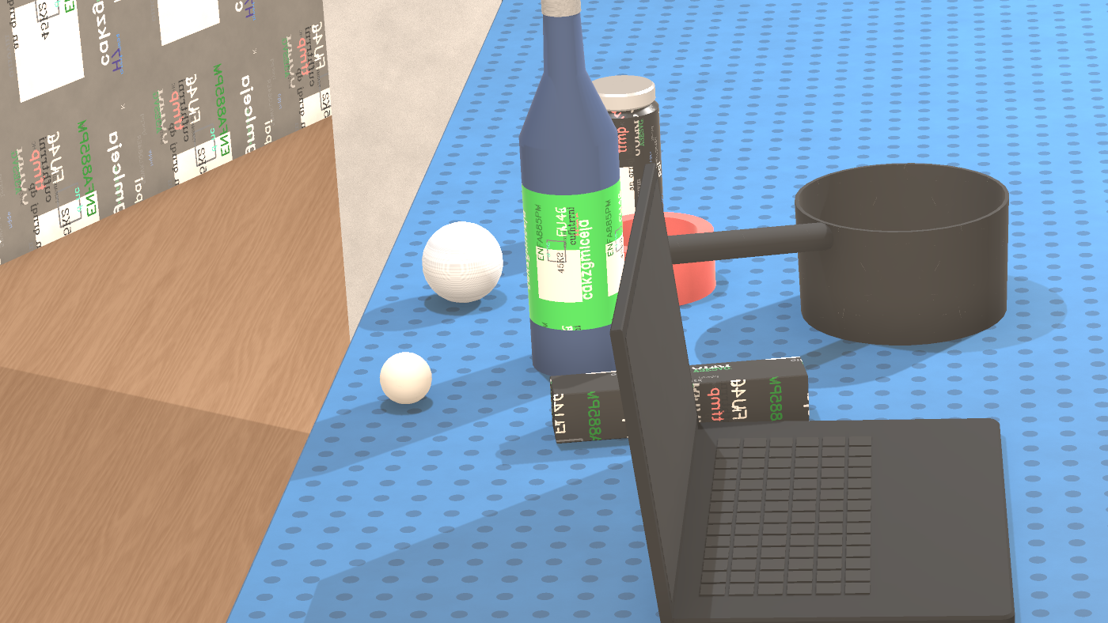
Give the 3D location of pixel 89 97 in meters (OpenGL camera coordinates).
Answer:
(-0.799, 0.368, -5.882)

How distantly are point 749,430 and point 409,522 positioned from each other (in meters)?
0.268

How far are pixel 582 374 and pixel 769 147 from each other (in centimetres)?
66.8

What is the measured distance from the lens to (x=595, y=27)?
357.5cm

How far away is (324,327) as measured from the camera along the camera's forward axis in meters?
5.400

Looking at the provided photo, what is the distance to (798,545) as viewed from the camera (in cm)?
231.1

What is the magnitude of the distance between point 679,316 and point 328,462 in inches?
11.08

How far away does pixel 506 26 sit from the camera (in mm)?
3596

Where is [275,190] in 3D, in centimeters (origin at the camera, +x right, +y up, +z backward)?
(-49.4, 21.5, -606.0)

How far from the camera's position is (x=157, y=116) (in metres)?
6.040

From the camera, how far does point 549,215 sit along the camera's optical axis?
260.9 centimetres

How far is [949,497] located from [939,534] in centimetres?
6.2

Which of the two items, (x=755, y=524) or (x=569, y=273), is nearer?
(x=755, y=524)

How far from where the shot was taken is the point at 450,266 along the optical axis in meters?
2.784

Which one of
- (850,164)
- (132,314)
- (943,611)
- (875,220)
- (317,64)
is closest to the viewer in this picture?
(943,611)

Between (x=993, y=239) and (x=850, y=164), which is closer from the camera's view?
(x=993, y=239)

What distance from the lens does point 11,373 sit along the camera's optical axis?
17.343 feet
